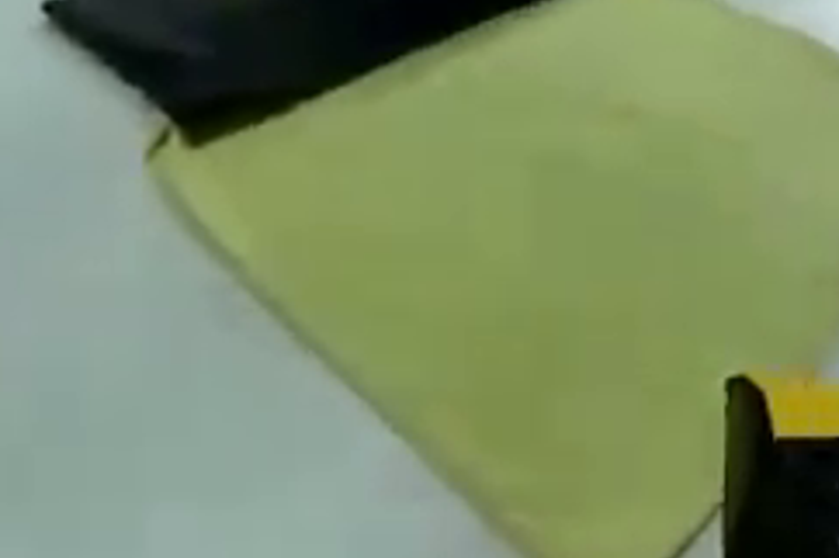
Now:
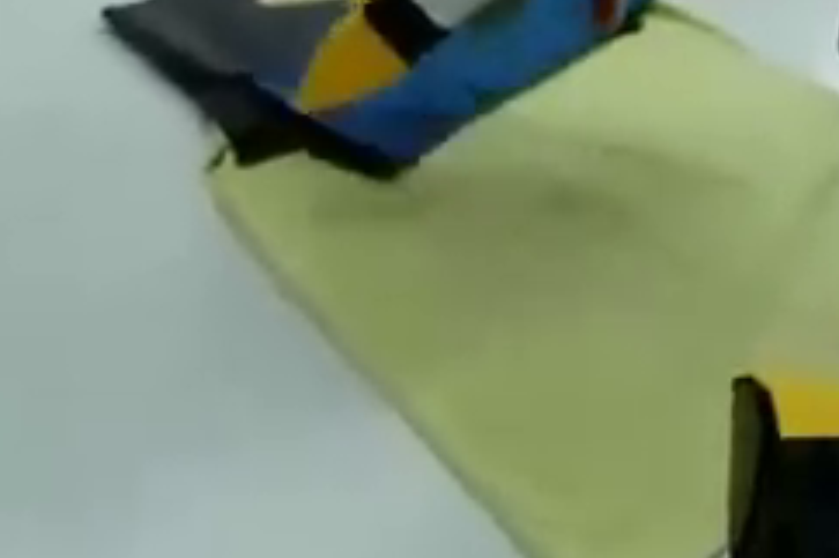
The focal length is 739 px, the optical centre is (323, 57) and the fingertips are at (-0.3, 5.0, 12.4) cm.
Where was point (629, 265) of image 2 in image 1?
[590, 226]
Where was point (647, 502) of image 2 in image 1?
[626, 475]
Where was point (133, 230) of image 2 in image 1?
[83, 224]
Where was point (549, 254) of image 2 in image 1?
[508, 220]
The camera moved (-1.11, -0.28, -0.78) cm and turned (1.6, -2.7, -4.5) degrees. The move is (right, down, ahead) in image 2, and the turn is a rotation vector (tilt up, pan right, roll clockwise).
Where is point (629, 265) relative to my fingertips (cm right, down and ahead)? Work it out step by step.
Same point in image 1: (590, 226)
Lens distortion: too large to triangulate
Estimated depth ~ 27.0 cm
Right of the camera ~ 12.3 cm
Down from the camera ~ 8.4 cm
From the fingertips = (right, down, depth) - fingertips = (12.3, 8.4, 27.0) - (-0.3, 5.0, 12.4) = (12.6, 3.4, 14.6) cm
Between the fingers? no
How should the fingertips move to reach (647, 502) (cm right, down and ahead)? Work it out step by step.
Same point in image 1: (626, 475)
Lens distortion: too large to triangulate
Estimated depth ~ 17.8 cm
Right of the camera ~ 9.8 cm
Down from the camera ~ 13.5 cm
From the fingertips = (right, down, depth) - fingertips = (9.8, 13.5, 17.8) - (-0.3, 5.0, 12.4) = (10.1, 8.5, 5.4) cm
Between the fingers? no
